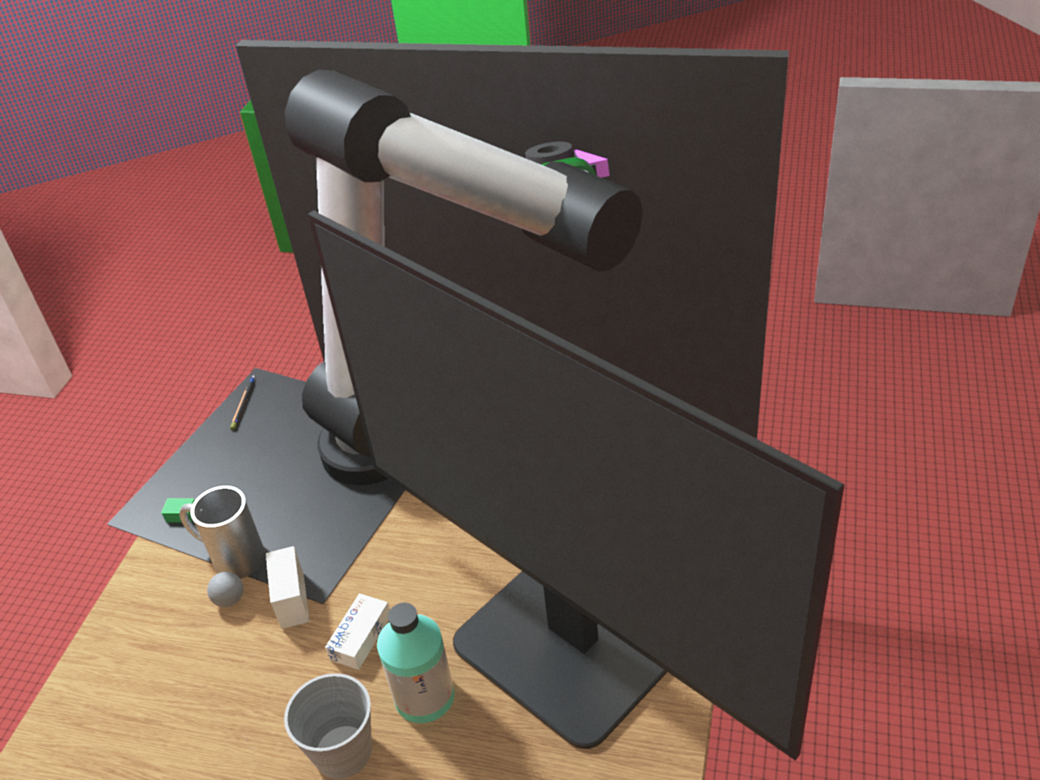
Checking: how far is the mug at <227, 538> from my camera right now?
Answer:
1.31 meters
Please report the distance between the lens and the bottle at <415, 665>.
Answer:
1.11 meters
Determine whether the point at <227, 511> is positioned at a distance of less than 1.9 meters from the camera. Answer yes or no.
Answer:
yes
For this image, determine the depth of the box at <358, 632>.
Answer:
1.25 meters
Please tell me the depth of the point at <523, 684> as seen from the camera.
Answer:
1.20 meters
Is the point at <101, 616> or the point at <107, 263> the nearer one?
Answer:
the point at <101, 616>
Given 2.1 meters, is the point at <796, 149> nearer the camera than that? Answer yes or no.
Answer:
no
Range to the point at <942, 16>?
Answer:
4.11 meters
